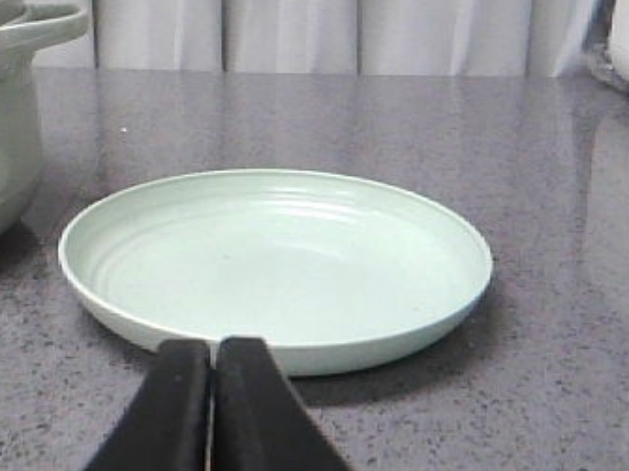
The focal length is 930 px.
From the camera, how far is the surface at (66, 25)?
(A) 32.4 in
(B) 8.7 in
(C) 16.8 in
Answer: C
Depth of the surface at (194, 453) from the viewer?
(A) 3.5 in
(B) 6.4 in
Answer: A
Depth-wise, the surface at (628, 383) or the surface at (42, 434): which comes first?
(A) the surface at (628, 383)
(B) the surface at (42, 434)
Answer: B
If you stretched a string from the surface at (628, 383) straight to the surface at (42, 434), how long would it be?
(A) 9.0 in
(B) 27.2 in
(C) 15.7 in
Answer: A
Let me know how far beyond the surface at (410, 179) the surface at (286, 79) sits along the viewing direction.
(A) 9.7 in
(B) 13.8 in
Answer: A
